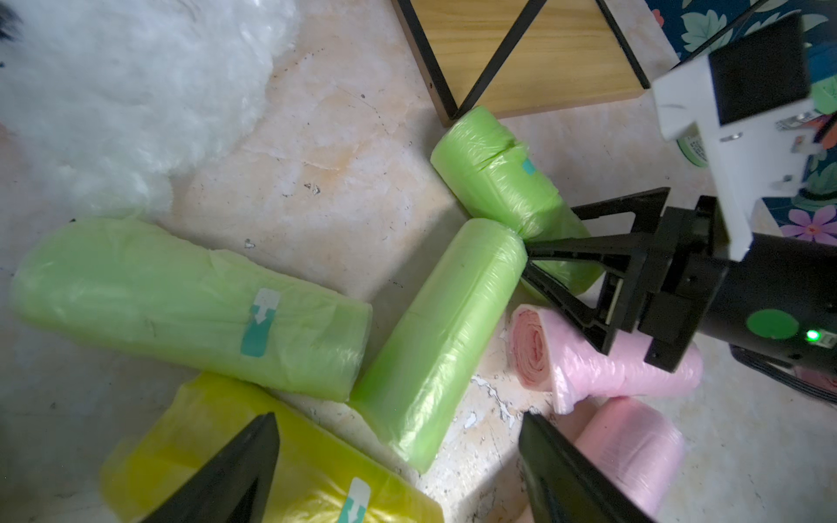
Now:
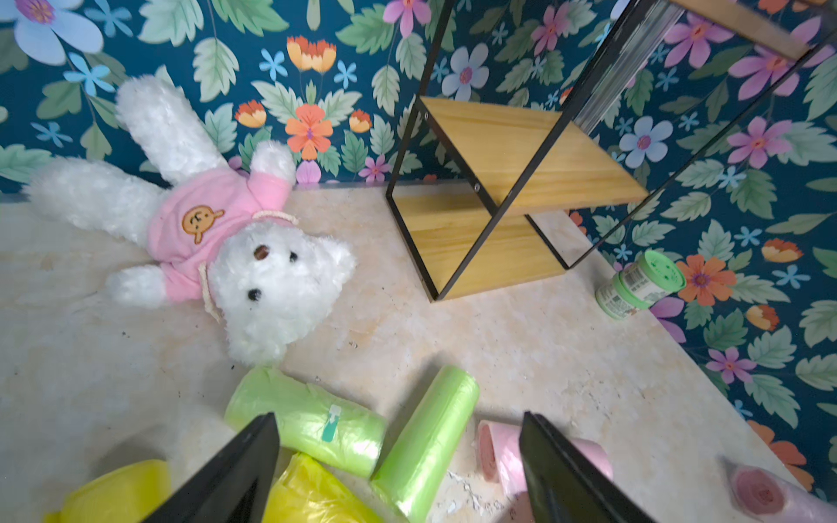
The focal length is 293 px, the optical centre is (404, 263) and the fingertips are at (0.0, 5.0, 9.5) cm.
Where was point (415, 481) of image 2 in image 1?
[421, 406]
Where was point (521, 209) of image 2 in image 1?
out of view
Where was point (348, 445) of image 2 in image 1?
[296, 355]
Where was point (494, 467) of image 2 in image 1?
[539, 369]
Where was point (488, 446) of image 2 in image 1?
[529, 339]
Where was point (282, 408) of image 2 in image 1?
[145, 298]
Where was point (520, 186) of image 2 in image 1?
out of view
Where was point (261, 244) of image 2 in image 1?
out of view
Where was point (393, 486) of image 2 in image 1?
[384, 416]
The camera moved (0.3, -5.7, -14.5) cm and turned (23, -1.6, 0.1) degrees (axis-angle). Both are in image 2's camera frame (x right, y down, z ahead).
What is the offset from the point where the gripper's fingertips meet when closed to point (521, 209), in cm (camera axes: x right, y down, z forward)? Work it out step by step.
Match in image 1: out of view, so can't triangulate
Depth by eye: about 30.9 cm
Right of the camera: about 12.4 cm
Down from the camera: about -5.4 cm
Offset = (right, down, depth) - fingertips = (12.4, -5.4, 30.9) - (0.0, 5.0, 9.5) = (12.4, -10.4, 21.4) cm
Between the fingers? no
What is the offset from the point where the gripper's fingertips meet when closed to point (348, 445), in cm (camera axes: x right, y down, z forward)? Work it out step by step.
Match in image 1: (296, 355)
Lens distortion: small, but non-square pixels can throw off triangulation
Depth by eye: about 25.2 cm
Right of the camera: about -4.8 cm
Down from the camera: about 14.6 cm
Offset = (right, down, depth) - fingertips = (-4.8, 14.6, 25.2) - (0.0, 5.0, 9.5) = (-4.8, 9.6, 15.7) cm
Between the fingers? no
